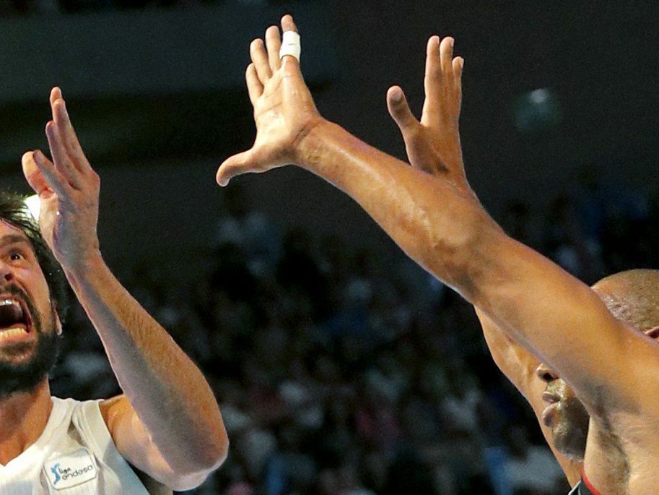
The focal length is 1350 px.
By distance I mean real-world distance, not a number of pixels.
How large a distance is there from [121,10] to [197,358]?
11.7ft

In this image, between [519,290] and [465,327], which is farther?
[465,327]

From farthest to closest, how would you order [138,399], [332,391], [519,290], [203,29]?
[203,29] → [332,391] → [138,399] → [519,290]

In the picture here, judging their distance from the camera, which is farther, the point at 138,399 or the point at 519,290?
the point at 138,399

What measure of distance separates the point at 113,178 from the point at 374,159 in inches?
412

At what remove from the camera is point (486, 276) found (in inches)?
108

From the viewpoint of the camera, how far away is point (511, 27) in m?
14.1

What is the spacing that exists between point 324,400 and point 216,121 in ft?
12.2

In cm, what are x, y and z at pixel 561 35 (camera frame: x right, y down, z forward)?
(238, -219, 1410)

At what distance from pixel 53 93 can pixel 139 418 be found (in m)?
0.88

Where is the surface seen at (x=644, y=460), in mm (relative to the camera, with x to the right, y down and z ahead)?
(622, 420, 2698)

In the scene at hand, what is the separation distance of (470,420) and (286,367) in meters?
1.45

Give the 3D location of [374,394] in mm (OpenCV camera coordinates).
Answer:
(344, 1117, 10275)

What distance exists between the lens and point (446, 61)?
11.5 feet

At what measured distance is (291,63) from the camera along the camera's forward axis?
317 cm

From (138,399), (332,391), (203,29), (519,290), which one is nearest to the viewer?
(519,290)

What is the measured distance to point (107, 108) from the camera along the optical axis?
39.3 feet

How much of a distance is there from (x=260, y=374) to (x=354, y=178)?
7263 mm

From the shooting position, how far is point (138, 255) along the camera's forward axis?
12.9m

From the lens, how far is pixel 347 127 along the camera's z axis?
531 inches

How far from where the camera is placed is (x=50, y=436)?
12.1ft

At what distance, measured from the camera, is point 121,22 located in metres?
11.8
